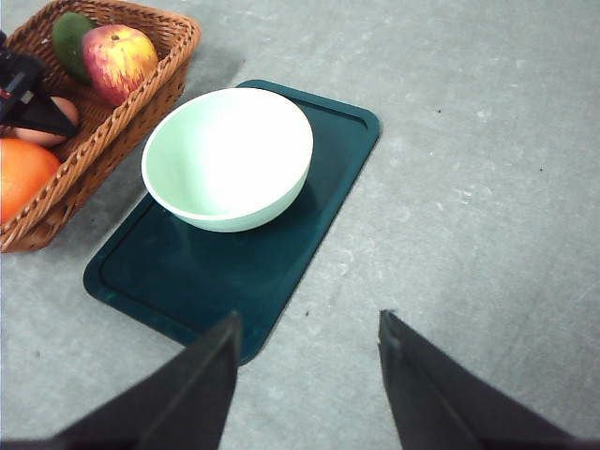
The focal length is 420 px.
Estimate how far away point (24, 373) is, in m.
0.32
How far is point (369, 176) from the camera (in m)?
0.38
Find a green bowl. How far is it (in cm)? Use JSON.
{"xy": [227, 156], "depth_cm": 38.2}
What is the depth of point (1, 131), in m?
0.40
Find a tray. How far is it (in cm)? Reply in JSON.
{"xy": [225, 280], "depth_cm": 33.6}
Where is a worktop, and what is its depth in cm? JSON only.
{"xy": [487, 187], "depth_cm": 36.3}
